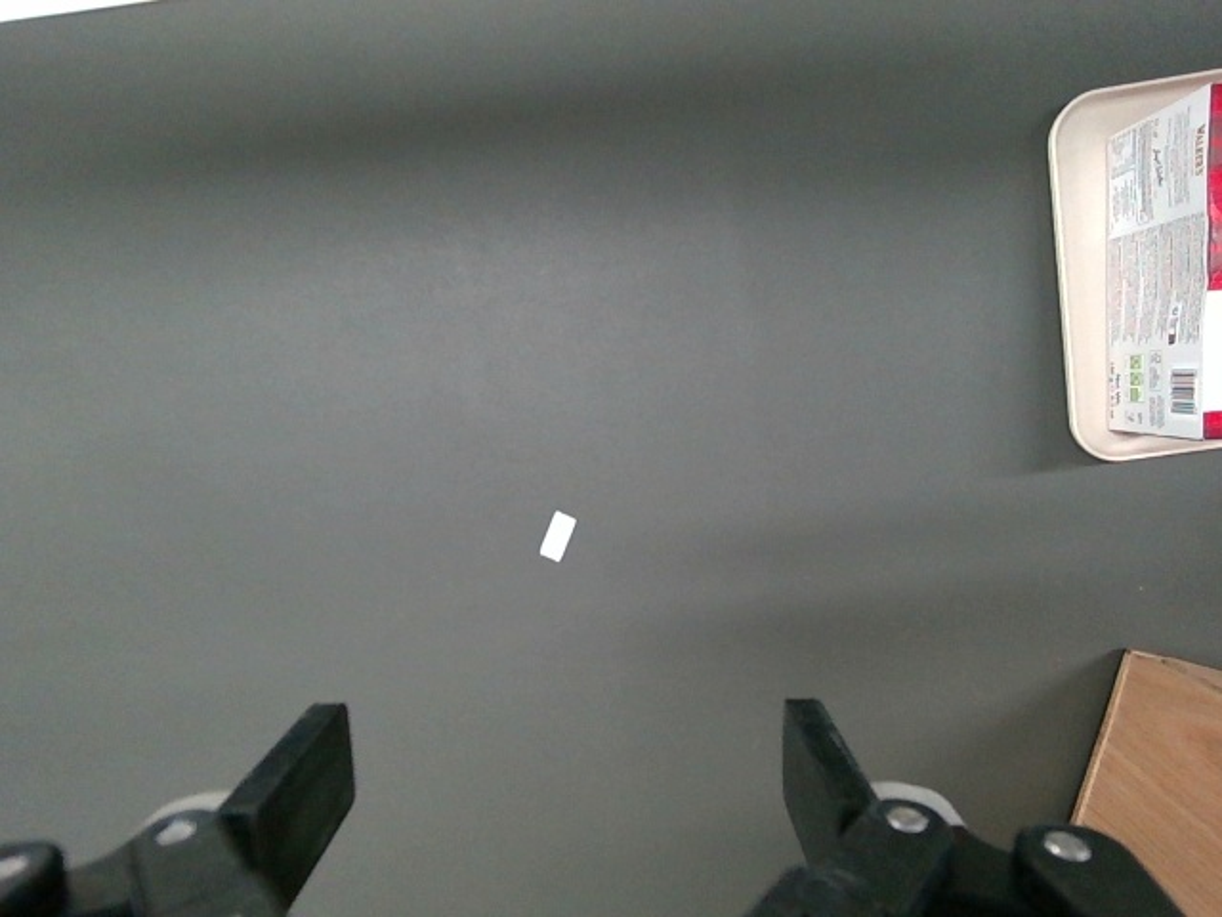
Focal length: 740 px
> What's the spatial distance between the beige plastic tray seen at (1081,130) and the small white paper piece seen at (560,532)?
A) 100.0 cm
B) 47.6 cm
B)
